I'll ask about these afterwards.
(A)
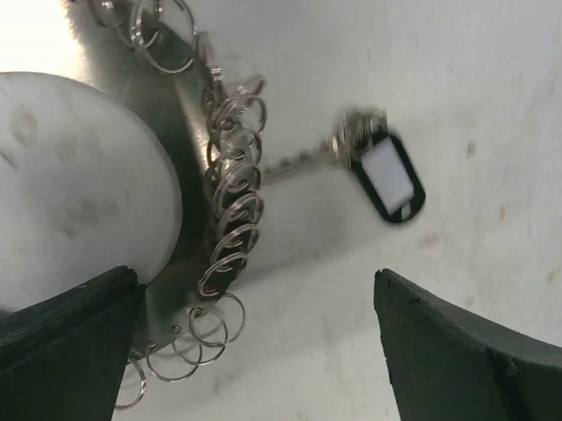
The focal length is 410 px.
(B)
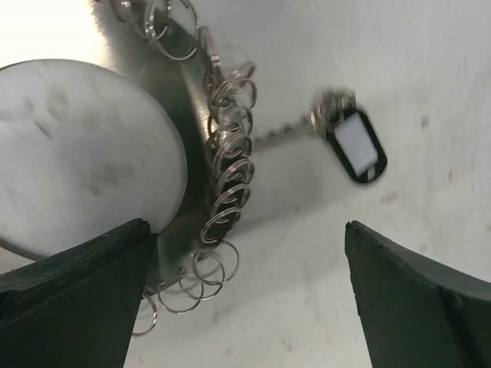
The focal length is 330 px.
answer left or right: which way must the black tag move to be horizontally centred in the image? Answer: Left
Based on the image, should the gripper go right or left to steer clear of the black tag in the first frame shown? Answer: Left
